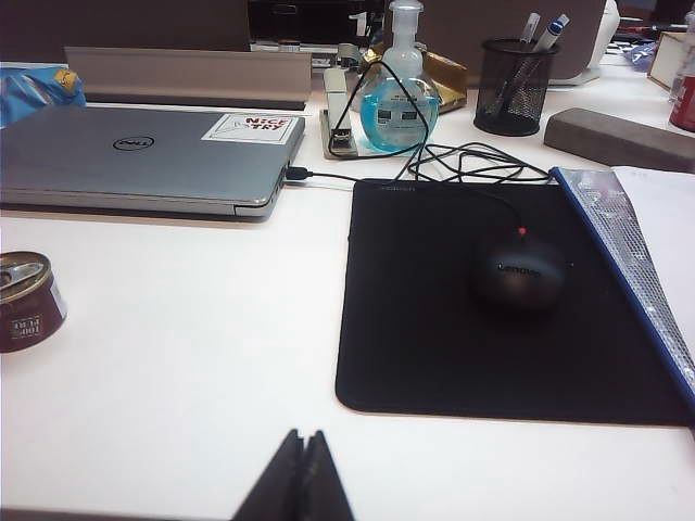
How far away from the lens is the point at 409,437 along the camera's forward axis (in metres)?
0.250

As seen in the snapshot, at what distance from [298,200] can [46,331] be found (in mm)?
233

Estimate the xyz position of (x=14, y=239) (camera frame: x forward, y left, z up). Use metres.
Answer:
(0.397, 0.272, 0.016)

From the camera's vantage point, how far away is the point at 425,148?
1.841ft

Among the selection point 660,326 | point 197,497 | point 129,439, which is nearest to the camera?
point 197,497

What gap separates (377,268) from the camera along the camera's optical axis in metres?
0.369

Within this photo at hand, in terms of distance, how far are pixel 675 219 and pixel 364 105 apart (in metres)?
0.324

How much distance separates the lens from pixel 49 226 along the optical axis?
1.359ft

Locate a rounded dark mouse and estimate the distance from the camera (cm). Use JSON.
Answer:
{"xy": [518, 272], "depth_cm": 32.1}

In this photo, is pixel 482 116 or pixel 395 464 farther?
pixel 482 116

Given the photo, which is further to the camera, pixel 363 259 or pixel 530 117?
pixel 530 117

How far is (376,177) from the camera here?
510mm

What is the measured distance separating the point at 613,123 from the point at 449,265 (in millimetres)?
332

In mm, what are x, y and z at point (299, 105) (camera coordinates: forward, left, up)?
(704, 78, 218)

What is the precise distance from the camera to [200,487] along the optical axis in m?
0.226

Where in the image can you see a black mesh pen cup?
(516, 86)

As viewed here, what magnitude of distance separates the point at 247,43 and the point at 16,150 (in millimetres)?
368

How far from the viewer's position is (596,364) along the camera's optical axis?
0.292m

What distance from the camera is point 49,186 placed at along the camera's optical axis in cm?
42.8
